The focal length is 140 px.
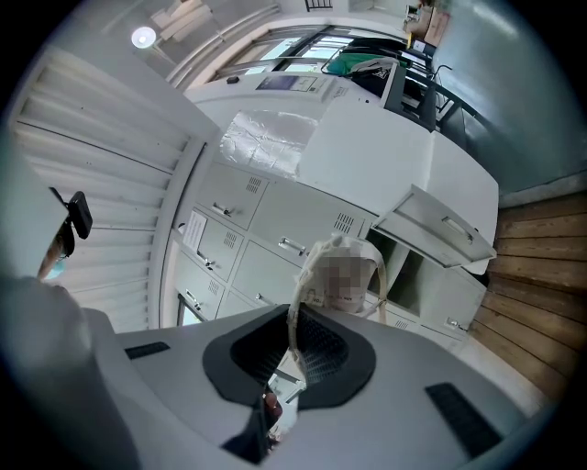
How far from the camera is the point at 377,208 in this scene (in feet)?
1.554

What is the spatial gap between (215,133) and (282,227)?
1.589 metres

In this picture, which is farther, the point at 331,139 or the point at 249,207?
the point at 249,207

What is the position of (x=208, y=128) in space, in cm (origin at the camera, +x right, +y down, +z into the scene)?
(-95.6, -118.1, 115.6)

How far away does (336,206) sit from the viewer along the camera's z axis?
53.5 centimetres

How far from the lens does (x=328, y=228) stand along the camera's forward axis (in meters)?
0.536

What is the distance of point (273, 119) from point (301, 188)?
56.1cm

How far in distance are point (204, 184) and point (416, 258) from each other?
1306mm

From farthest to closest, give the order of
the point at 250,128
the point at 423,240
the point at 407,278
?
the point at 250,128 > the point at 407,278 > the point at 423,240

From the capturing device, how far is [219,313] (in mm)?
659

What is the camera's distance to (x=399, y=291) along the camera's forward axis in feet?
2.166

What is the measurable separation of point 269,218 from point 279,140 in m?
0.468

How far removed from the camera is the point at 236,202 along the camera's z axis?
64.2 cm

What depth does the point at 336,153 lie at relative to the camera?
488mm

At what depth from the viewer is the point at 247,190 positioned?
630 millimetres

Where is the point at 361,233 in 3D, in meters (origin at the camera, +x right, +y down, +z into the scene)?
(0.260, -0.009, 0.512)

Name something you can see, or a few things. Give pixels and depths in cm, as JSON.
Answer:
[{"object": "open locker", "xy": [413, 267], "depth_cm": 65.1}]
